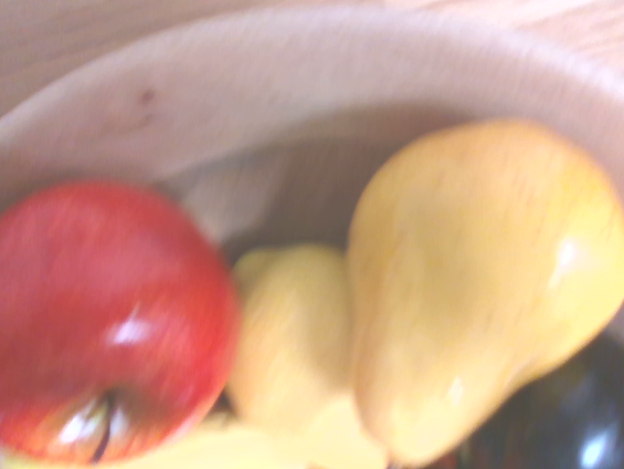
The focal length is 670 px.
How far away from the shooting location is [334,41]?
195mm

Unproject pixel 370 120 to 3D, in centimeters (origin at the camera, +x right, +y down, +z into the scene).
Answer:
(1.9, -3.7, 21.4)

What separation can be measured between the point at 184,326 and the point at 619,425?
12.4 cm

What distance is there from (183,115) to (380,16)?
2.62 inches

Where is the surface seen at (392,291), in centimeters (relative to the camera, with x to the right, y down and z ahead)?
(2.1, 1.5, 17.4)

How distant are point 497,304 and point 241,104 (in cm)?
10.1

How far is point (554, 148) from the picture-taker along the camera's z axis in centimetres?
17.1

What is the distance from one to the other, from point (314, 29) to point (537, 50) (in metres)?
0.062

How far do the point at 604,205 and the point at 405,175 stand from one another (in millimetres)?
50

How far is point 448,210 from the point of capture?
16.9 cm

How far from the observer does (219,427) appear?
214mm

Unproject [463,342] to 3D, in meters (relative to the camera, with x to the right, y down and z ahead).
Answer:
(0.037, 0.026, 0.161)

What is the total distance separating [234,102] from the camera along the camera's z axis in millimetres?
209

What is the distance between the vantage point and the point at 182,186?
0.739 feet

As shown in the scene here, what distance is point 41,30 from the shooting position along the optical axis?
1.013 feet

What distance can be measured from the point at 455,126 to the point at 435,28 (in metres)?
0.032

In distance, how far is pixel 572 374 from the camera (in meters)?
0.190

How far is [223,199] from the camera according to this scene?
9.13 inches
